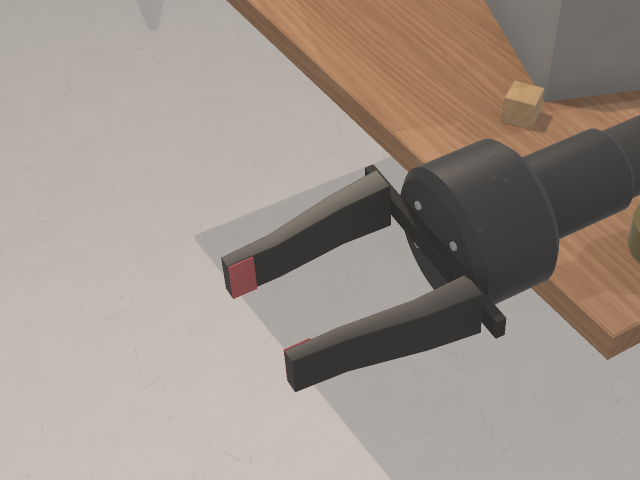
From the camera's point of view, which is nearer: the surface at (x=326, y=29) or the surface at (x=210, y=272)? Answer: surface at (x=326, y=29)
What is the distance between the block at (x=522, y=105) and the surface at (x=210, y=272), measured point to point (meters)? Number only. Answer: 0.86
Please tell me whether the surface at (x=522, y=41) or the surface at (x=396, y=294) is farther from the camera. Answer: surface at (x=396, y=294)
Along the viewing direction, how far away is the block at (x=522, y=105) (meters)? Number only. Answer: 1.16
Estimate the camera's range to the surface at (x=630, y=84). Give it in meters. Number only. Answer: 1.22
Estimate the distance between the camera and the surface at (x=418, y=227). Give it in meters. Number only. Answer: 0.64
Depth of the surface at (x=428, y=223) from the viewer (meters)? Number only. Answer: 0.64
